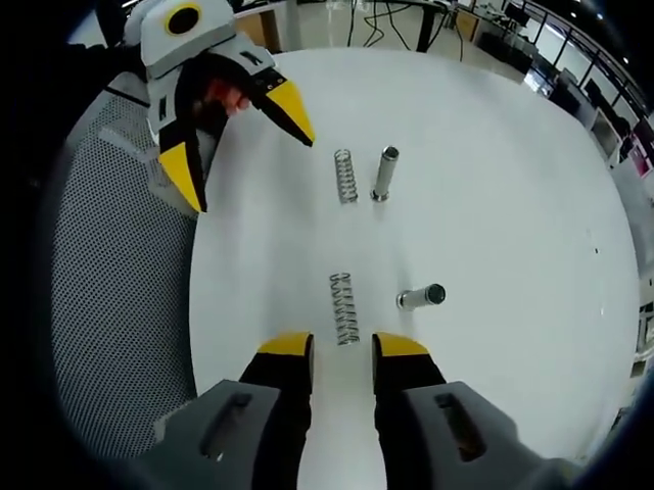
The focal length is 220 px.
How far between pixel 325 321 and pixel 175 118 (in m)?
0.179

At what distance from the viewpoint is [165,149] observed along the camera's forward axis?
0.095m

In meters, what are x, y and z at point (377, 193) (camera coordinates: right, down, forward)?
(0.036, -0.041, 0.176)

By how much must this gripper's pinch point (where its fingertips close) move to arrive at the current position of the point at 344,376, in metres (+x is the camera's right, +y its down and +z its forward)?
(0.003, 0.036, 0.011)

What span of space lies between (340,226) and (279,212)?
0.055m

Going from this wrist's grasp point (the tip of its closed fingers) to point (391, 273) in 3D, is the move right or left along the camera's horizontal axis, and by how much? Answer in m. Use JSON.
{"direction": "right", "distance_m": 0.040}

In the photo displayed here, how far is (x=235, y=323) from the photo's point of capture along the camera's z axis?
0.152m

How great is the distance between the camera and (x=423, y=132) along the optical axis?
0.216m

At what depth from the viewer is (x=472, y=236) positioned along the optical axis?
170 millimetres

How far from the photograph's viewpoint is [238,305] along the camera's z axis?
157 millimetres

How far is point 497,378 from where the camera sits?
12.3cm

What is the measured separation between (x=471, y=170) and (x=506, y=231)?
7.6 cm

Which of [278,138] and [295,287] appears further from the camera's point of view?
[278,138]

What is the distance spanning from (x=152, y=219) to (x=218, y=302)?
11.0 cm

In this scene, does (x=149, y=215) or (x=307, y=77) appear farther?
(x=307, y=77)

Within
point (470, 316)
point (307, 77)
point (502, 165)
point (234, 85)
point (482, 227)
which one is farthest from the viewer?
point (307, 77)

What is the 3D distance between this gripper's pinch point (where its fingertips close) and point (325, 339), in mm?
26

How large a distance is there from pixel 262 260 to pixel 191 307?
82 millimetres

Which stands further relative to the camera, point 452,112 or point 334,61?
point 334,61

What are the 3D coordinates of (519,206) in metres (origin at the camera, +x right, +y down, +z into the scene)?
(0.214, -0.041, 0.181)

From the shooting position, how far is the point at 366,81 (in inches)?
10.16

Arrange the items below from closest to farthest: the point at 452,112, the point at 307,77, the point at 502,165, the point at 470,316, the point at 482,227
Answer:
the point at 470,316 → the point at 482,227 → the point at 502,165 → the point at 452,112 → the point at 307,77

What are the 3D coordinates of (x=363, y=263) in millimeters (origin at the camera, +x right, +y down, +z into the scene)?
(22, 17, 166)

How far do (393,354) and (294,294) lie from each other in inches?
3.78

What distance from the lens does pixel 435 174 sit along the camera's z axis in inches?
7.64

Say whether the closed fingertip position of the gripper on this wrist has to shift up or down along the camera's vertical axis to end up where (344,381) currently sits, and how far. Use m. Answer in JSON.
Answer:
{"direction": "down", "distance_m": 0.041}

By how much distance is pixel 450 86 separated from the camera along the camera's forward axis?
0.263m
